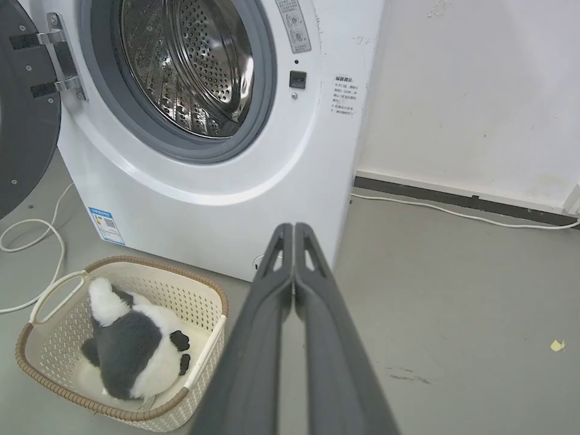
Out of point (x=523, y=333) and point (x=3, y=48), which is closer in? point (x=3, y=48)
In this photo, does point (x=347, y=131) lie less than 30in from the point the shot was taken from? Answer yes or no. Yes
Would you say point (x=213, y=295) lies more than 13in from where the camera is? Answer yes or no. Yes
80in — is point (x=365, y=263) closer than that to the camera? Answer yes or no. Yes
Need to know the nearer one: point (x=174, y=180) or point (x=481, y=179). point (x=174, y=180)
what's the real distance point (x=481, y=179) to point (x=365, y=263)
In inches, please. 18.7
